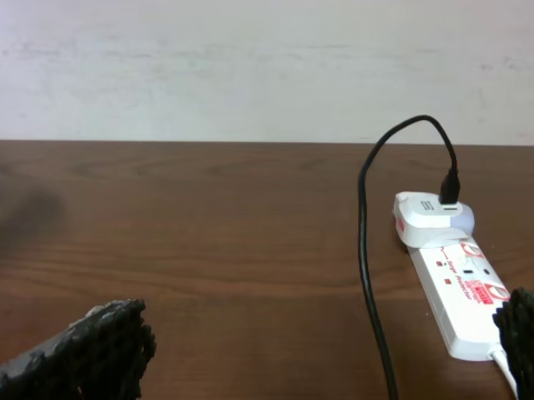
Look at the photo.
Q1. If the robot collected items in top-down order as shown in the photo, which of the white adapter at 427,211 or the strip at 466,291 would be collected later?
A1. the strip

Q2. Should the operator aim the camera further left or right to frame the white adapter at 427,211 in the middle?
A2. right

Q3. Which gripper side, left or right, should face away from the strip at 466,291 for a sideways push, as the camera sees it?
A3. left

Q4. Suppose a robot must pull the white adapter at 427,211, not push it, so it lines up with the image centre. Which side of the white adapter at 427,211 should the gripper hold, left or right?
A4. left

